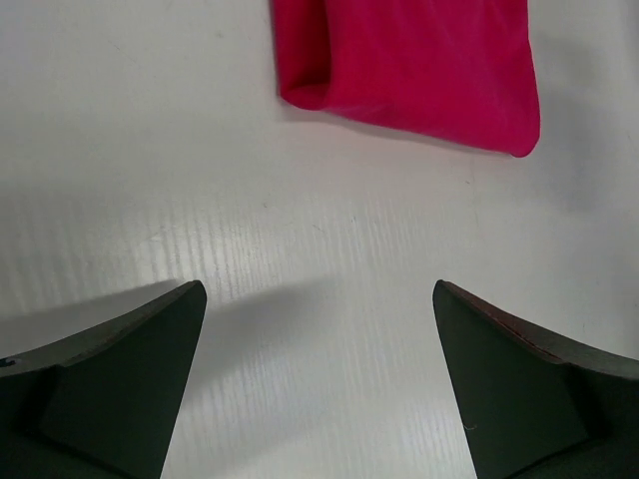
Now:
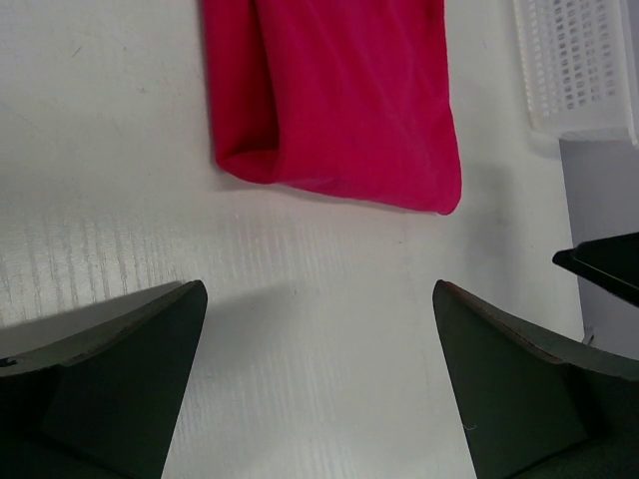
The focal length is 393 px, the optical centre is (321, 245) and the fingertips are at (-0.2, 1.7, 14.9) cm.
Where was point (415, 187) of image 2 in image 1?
[480, 122]
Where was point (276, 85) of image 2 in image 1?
[330, 21]
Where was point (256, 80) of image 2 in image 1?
[315, 21]
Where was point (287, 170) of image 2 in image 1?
[336, 97]
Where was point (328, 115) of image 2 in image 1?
[381, 48]
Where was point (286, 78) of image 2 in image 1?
[339, 14]
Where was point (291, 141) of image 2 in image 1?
[341, 69]
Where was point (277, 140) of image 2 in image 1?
[329, 71]
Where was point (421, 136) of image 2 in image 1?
[491, 72]
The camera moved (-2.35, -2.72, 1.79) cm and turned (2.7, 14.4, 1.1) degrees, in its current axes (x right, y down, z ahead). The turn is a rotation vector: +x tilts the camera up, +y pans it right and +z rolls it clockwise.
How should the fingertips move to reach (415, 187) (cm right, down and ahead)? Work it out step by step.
In image 1: (480, 122)
Lens distortion: small
Corrected for the turn = (480, 122) rotated by (-2.7, -14.4, -1.1) degrees = (370, 147)
Disparity in x = 370 - 415 = -45 px
Pixels from centre = 370 - 321 = 49 px
Depth = (focal length * move right - pixels from centre * move ahead) / disparity = (393 * (-2.35) - 49 * 1.79) / (-45) = (-923.55 - 87.71) / (-45) = -1011.26 / (-45) = 22.5 cm
Right of the camera = (x - centre x) * depth / focal length = (415 - 321) * 22.5 / 393 = 5.4 cm
Down from the camera = (y - centre y) * depth / focal length = (187 - 245) * 22.5 / 393 = -3.3 cm
Offset = (right, down, depth) - fingertips = (5.4, -3.3, 22.5) - (-0.2, 1.7, 14.9) = (5.6, -5.0, 7.6) cm
Would the fingertips close on that exact spot? no
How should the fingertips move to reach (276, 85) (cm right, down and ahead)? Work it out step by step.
In image 1: (330, 21)
Lens distortion: small
Corrected for the turn = (330, 21) rotated by (-2.7, -14.4, -1.1) degrees = (226, 40)
Disparity in x = 226 - 276 = -50 px
Pixels from centre = 226 - 321 = -95 px
Depth = (focal length * move right - pixels from centre * move ahead) / disparity = (393 * (-2.35) - (-95) * 1.79) / (-50) = (-923.55 - (-170.05)) / (-50) = -753.5 / (-50) = 15.1 cm
Right of the camera = (x - centre x) * depth / focal length = (276 - 321) * 15.1 / 393 = -1.7 cm
Down from the camera = (y - centre y) * depth / focal length = (85 - 245) * 15.1 / 393 = -6.1 cm
Offset = (right, down, depth) - fingertips = (-1.7, -6.1, 15.1) - (-0.2, 1.7, 14.9) = (-1.5, -7.8, 0.2) cm
Would the fingertips close on that exact spot? no
